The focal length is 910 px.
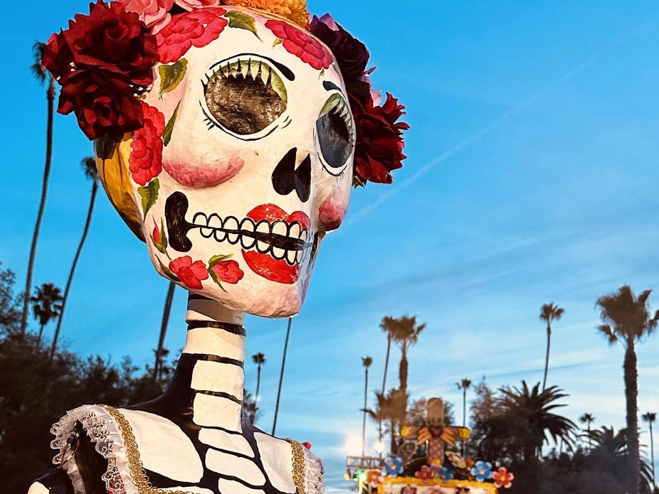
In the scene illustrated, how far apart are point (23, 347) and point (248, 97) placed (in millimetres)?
19423

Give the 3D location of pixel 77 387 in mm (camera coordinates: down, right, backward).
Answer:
(3519, -6301, -22704)

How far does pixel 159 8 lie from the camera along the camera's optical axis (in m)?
3.30

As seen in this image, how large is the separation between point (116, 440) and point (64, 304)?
26574mm

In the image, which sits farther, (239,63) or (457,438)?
(457,438)

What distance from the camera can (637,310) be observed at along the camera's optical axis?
29458 mm

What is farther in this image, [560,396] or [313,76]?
[560,396]

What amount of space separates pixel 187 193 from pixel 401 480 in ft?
43.4

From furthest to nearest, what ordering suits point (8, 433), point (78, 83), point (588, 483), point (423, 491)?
point (588, 483) → point (8, 433) → point (423, 491) → point (78, 83)

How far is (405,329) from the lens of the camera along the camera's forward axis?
1899 inches

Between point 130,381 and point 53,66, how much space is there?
76.8 feet

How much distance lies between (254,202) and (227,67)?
1.58ft

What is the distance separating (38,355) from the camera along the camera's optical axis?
2182cm

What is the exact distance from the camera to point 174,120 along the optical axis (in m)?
3.12

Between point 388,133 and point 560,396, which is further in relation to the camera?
point 560,396

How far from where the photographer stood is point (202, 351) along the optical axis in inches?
129

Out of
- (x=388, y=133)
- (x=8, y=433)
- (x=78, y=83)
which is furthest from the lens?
(x=8, y=433)

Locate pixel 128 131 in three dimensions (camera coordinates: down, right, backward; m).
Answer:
(-0.40, -0.71, -3.20)

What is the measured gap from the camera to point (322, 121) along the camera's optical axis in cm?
327

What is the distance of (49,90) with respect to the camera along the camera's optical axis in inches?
1032

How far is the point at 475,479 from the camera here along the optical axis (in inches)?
617

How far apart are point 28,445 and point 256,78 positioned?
62.4 ft

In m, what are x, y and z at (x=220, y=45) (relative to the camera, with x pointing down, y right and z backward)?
(-0.70, -0.38, -3.17)
